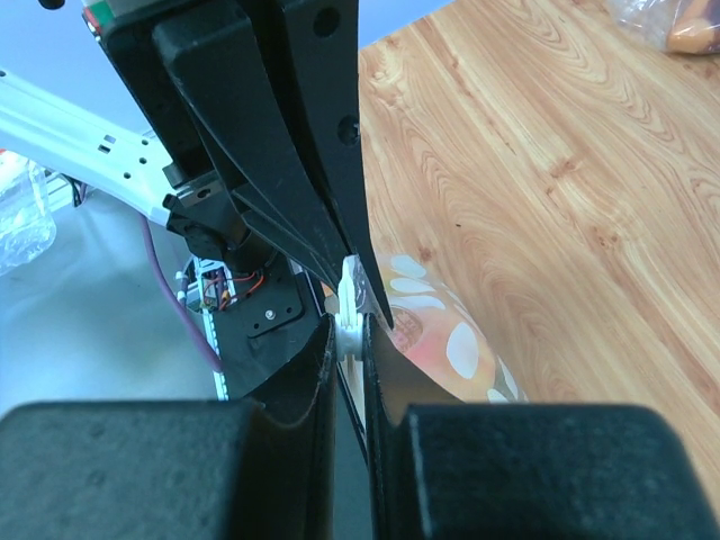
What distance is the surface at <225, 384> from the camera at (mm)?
458 mm
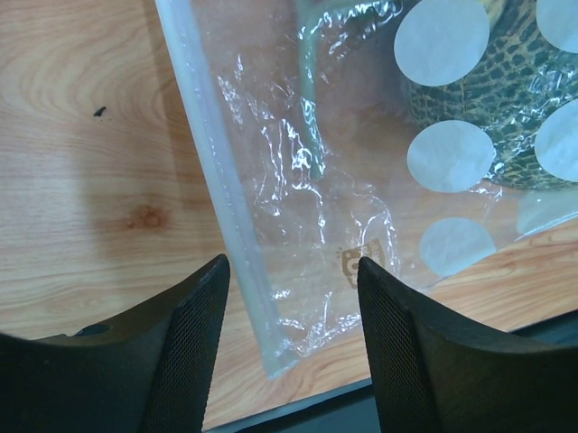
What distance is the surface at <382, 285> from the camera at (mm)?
111 mm
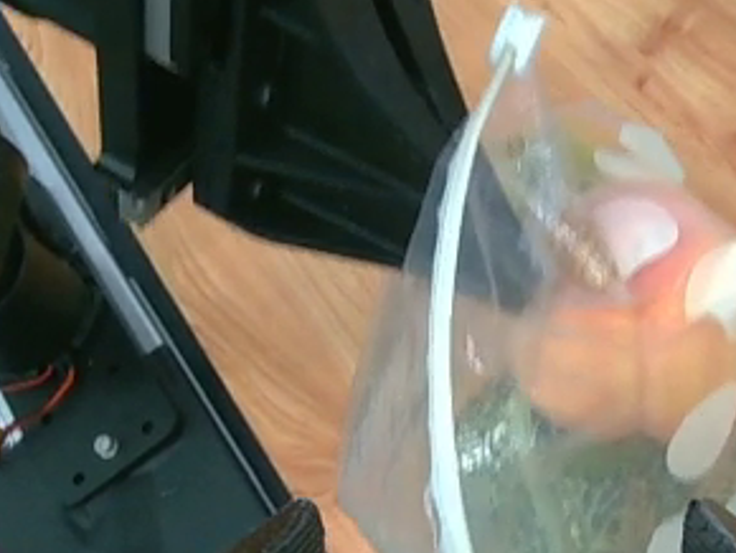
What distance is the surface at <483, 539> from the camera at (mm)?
195 mm
